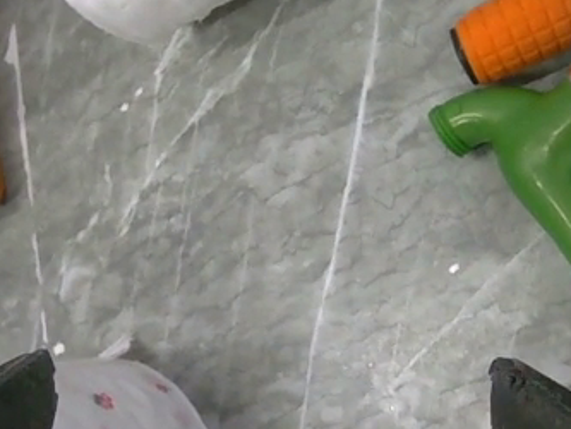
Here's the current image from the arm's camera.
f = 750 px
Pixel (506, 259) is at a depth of 10 inches.
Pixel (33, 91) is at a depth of 16 inches.
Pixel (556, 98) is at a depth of 9 inches.
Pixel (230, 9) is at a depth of 13 inches.
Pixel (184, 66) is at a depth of 14 inches.
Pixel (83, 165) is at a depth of 15 inches.
